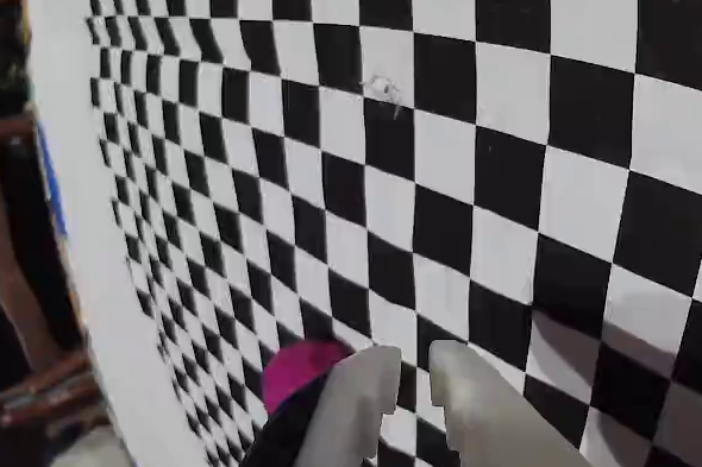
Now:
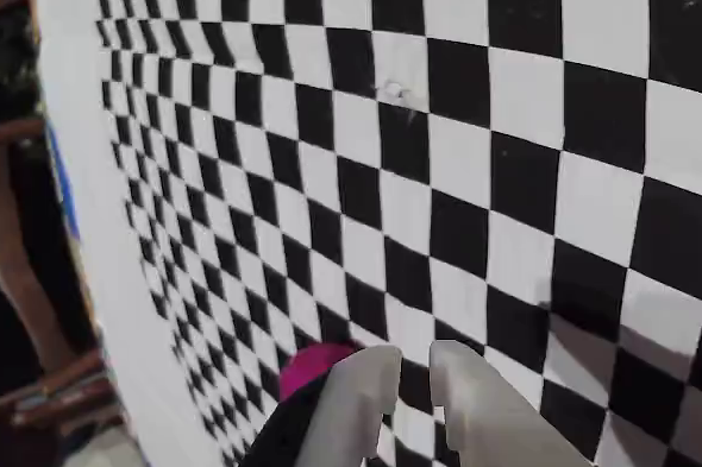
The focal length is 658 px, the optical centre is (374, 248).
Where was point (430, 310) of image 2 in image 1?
[412, 307]
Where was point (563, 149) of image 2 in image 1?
[548, 144]
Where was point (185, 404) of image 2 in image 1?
[170, 403]
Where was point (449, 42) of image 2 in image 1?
[436, 37]
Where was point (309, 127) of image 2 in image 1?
[295, 123]
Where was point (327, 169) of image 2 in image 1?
[312, 165]
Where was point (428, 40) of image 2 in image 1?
[415, 36]
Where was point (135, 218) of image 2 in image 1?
[121, 215]
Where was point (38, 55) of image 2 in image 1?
[28, 53]
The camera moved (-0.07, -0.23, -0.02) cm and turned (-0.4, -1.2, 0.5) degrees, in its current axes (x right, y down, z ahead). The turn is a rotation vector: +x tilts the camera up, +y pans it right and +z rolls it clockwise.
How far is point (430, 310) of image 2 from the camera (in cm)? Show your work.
Match in image 1: (412, 307)
Lens distortion: small
Without the rotation = (412, 307) rotated by (0.4, 1.2, -0.5) degrees = (426, 302)
Shift in y = 302 - 310 = -8 px, too small to triangulate
Depth by eye ≈ 18.7 cm
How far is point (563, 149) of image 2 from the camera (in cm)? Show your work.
Match in image 1: (548, 144)
Lens distortion: too large to triangulate
Depth by eye ≈ 13.2 cm
